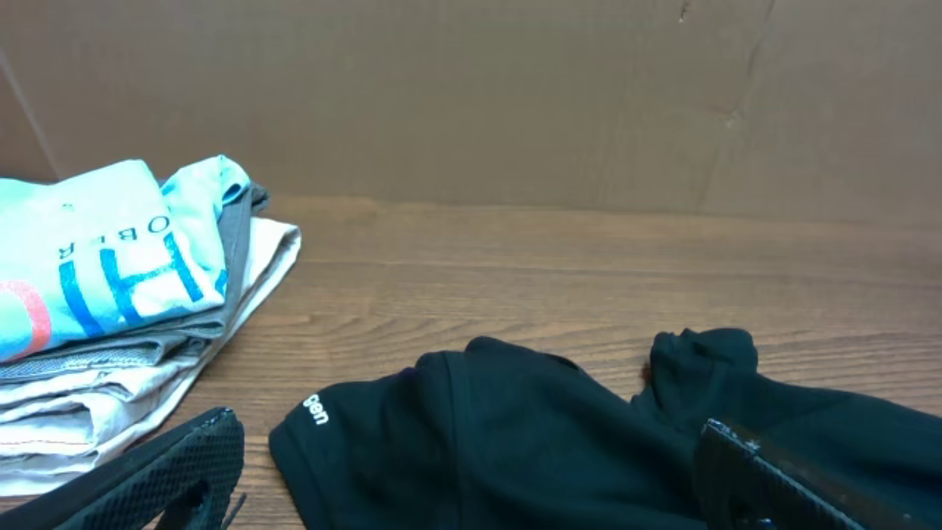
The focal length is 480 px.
To slide the white logo at 312,402 toward the centre of the photo, which side of it should you push on, right or left?
left
Seen from the camera, to align the gripper with the white logo at 312,402, should I move the white logo at 312,402 left or right?
right
